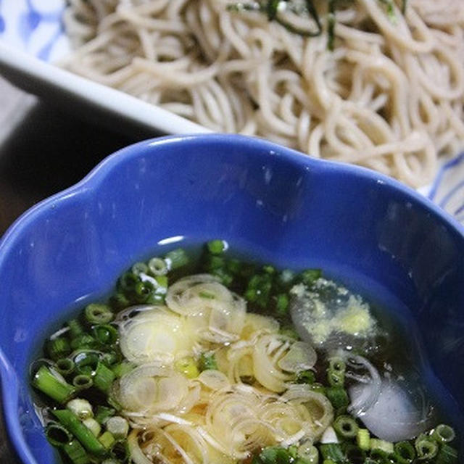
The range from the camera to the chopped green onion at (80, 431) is 0.25 meters.
